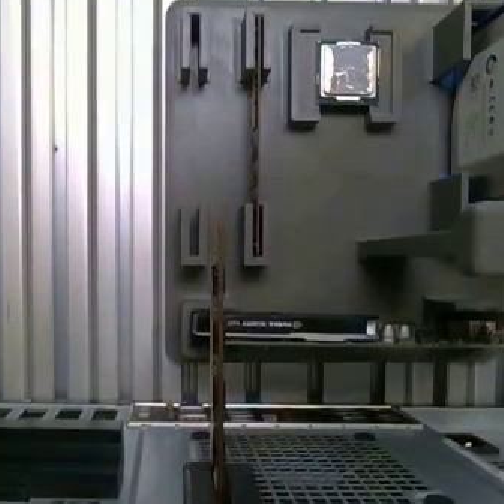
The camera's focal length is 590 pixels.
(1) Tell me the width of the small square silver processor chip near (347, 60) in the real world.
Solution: 3.4 centimeters.
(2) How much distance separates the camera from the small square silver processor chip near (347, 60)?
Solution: 33.9 centimeters.
